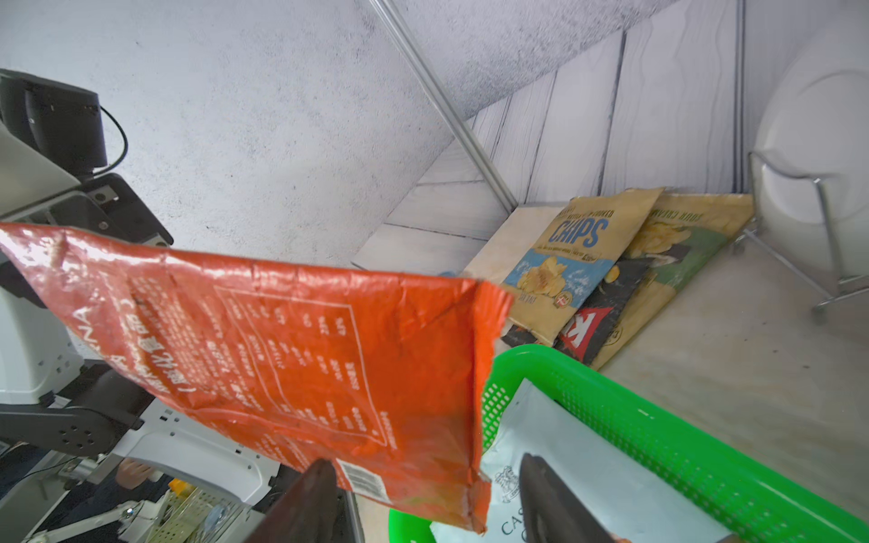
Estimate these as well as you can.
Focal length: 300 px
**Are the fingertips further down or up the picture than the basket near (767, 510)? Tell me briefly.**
In the picture, the fingertips appear further up.

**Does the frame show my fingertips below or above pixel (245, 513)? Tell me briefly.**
The fingertips appear above pixel (245, 513) in the frame.

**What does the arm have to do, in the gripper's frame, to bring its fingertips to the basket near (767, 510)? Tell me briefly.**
Shift 20 cm right, 10 cm down and 5 cm forward.

